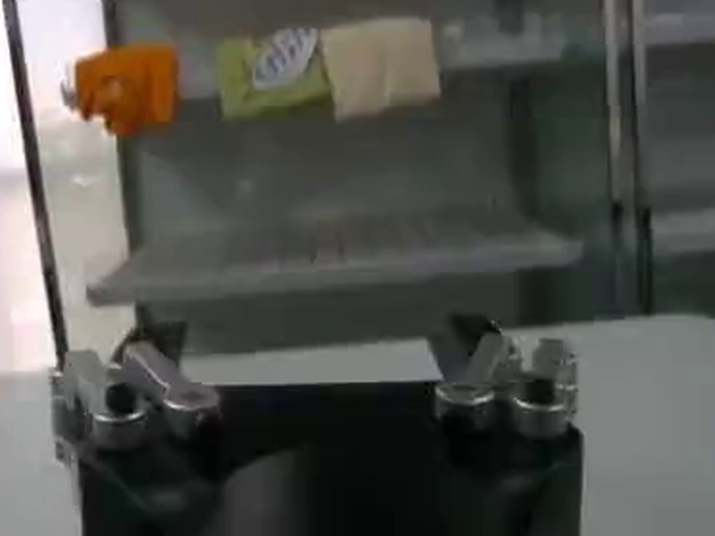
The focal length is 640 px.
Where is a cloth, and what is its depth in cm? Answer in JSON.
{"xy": [383, 68], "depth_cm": 110.3}
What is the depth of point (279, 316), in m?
1.52
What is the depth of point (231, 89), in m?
1.12
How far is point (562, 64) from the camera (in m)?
1.13
